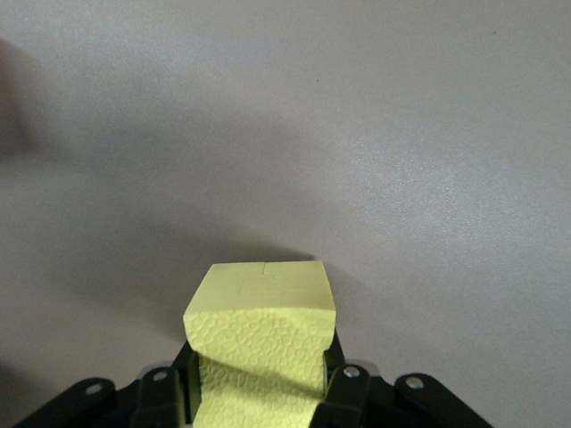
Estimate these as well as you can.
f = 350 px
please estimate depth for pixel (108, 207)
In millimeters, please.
195 mm
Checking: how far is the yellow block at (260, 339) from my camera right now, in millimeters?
126 mm
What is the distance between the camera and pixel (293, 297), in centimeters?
13.4 cm
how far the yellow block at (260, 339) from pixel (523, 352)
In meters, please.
0.169 m
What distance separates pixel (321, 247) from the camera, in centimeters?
19.5 cm
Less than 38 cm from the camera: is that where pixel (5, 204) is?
yep
